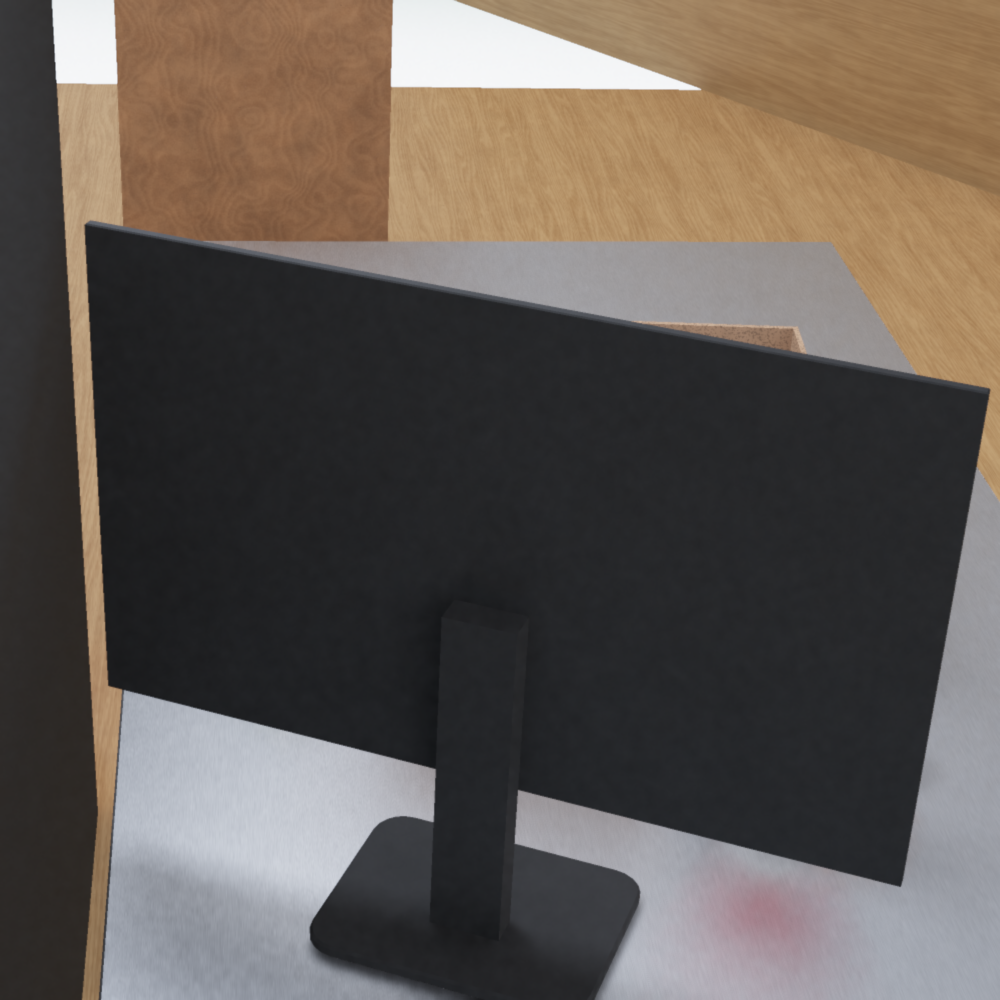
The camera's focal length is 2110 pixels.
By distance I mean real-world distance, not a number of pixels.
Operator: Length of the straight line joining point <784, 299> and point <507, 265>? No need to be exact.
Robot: 0.4 m
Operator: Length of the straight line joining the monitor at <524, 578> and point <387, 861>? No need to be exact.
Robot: 0.3 m
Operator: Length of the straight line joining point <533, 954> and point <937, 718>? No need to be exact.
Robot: 0.5 m
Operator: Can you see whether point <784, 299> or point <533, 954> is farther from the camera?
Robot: point <784, 299>
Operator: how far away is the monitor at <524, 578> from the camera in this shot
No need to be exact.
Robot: 1.4 m
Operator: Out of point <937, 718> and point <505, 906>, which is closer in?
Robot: point <505, 906>
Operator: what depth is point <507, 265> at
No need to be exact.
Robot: 2.7 m
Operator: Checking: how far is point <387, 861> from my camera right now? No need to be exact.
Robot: 1.6 m
